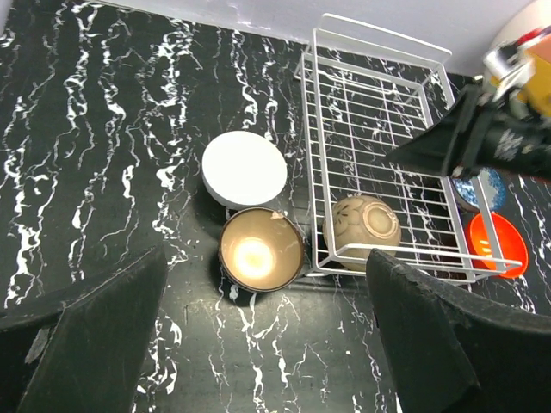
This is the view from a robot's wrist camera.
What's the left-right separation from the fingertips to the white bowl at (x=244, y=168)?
left by 0.035 m

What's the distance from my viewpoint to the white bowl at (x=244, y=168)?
0.463 m

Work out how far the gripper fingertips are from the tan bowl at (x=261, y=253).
0.326 m

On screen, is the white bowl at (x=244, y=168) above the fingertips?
yes

